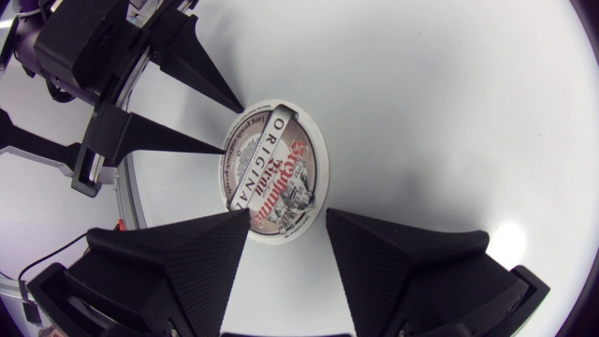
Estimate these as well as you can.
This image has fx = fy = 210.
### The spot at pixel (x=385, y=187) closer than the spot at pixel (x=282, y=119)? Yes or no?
Yes.

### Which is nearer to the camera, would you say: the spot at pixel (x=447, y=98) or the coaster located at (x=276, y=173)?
The spot at pixel (x=447, y=98).

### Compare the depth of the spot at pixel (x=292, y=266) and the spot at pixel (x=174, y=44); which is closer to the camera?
The spot at pixel (x=174, y=44).

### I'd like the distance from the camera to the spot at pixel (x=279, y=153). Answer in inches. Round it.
5in.

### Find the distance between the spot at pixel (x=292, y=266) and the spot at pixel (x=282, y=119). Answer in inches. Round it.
4in.

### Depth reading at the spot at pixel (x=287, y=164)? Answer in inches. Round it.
5in.

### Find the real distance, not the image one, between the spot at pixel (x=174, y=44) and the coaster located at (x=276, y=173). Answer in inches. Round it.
4in.

